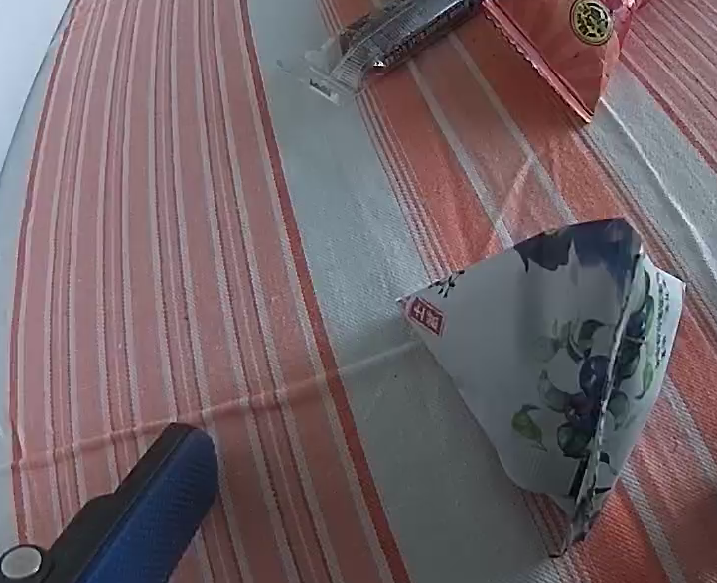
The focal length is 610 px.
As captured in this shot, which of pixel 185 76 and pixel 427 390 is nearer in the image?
pixel 427 390

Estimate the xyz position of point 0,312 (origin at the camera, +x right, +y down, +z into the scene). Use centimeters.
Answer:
(-10.2, 0.7, 15.2)

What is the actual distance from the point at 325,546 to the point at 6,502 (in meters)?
0.079

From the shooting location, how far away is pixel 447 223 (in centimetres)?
14.3

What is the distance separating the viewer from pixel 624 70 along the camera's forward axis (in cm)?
16.5

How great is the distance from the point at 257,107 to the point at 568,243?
0.403 ft

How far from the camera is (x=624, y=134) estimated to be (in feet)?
0.493

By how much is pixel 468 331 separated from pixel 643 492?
0.154 feet

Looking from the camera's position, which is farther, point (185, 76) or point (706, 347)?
point (185, 76)

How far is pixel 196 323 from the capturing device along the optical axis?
0.140 metres

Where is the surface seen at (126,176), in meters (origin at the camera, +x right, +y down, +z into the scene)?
(-0.070, -0.033, 0.171)

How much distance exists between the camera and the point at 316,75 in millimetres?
181

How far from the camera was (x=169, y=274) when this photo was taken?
0.148 meters

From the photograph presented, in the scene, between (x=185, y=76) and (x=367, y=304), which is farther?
(x=185, y=76)

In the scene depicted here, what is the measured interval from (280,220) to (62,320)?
0.209 feet

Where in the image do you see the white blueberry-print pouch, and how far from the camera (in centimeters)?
(564,356), 8.5 centimeters

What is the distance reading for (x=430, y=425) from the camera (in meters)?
0.118

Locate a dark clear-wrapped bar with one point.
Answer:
[426, 23]

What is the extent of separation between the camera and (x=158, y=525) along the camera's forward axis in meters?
0.094
